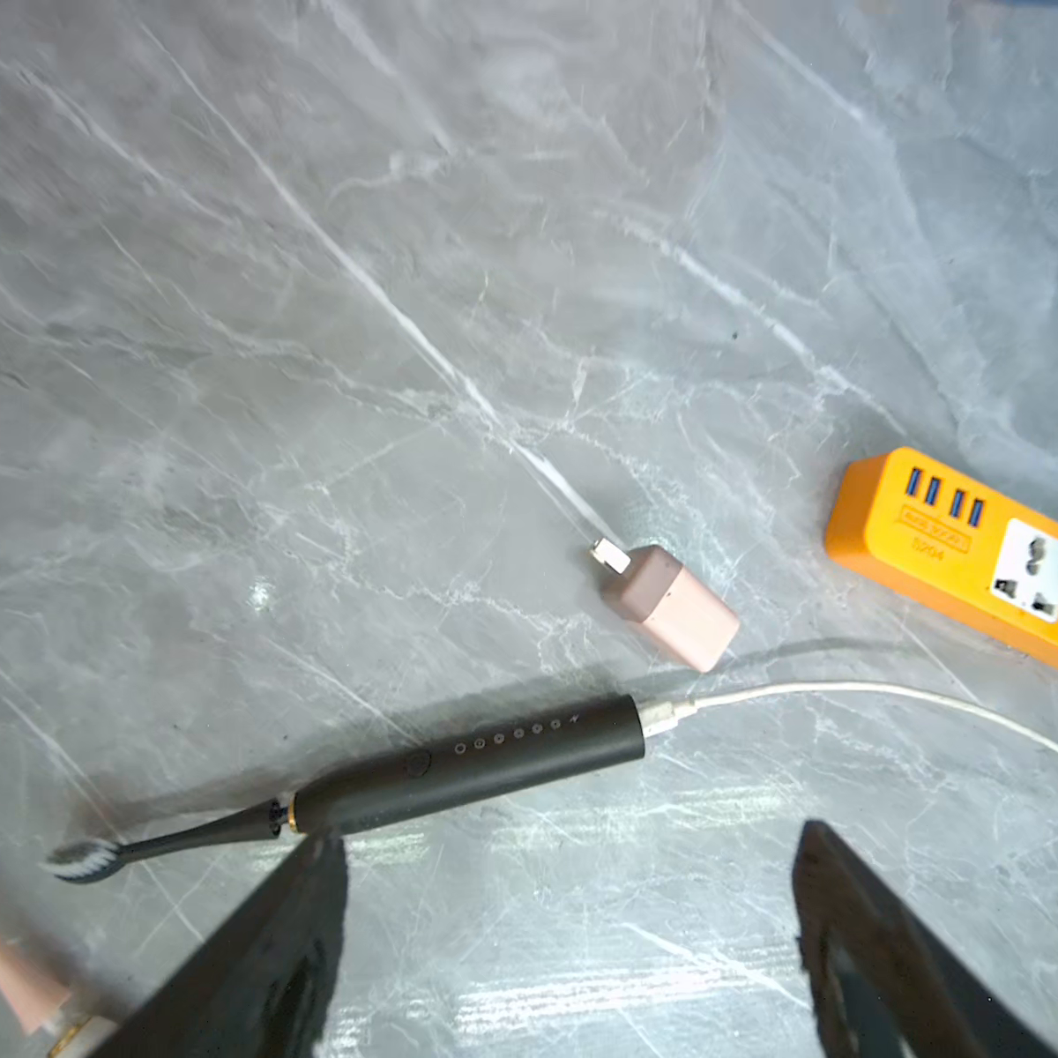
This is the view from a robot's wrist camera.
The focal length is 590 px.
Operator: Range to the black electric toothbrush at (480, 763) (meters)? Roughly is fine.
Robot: Approx. 0.23 meters
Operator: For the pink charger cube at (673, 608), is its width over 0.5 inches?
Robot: Yes
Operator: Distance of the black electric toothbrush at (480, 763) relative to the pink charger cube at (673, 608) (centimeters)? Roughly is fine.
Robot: Approx. 9 centimeters
